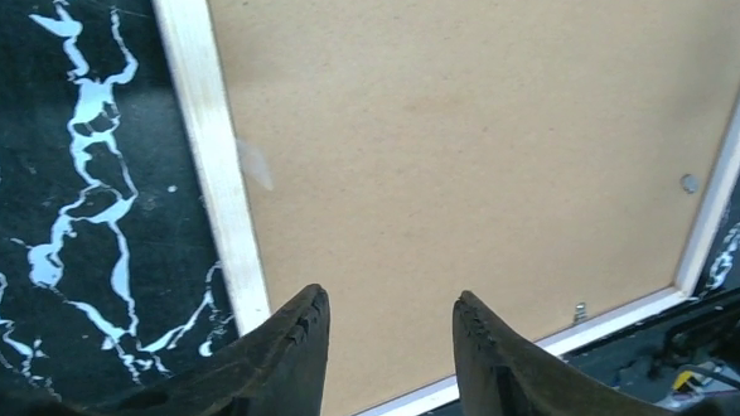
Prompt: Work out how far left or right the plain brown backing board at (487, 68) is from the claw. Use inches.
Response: Right by 1.7 inches

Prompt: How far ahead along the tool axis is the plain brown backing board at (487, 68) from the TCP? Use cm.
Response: 13.0 centimeters

